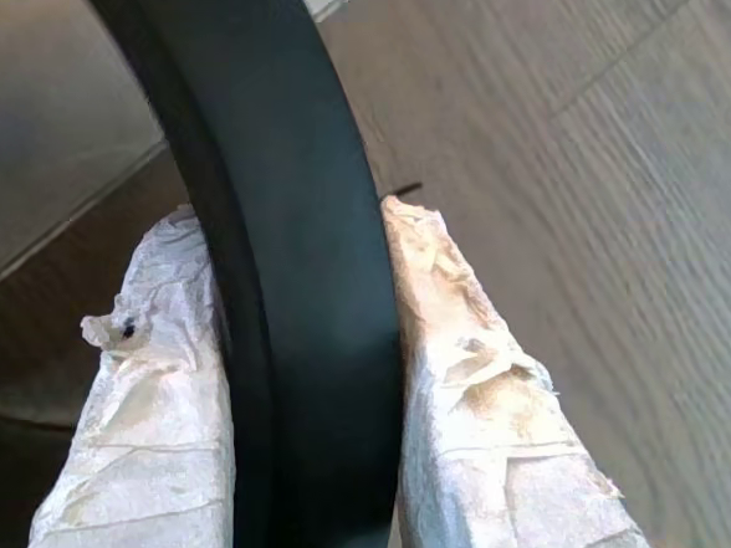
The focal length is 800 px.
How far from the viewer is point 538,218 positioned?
0.532m

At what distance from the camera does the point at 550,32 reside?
1.741 feet

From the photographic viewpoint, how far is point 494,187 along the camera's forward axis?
51.9 cm

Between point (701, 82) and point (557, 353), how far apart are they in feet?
0.683

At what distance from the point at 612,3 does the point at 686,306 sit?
0.672 ft

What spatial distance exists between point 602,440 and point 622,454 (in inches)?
0.73

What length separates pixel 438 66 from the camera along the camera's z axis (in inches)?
19.68

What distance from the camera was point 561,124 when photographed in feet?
1.761

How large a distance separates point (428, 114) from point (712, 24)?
0.725 ft

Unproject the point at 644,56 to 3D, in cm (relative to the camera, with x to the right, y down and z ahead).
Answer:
(17.7, -14.1, 56.0)

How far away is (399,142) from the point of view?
492 millimetres

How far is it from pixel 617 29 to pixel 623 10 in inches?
0.52

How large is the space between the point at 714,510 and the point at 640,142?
0.826 ft

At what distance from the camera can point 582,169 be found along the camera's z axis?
0.543 meters

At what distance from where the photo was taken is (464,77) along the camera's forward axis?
1.665 feet

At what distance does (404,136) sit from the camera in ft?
1.617

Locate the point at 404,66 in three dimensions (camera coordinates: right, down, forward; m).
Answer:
(0.021, -0.123, 0.490)

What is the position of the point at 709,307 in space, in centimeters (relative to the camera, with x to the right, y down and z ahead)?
(22.5, 2.3, 58.3)
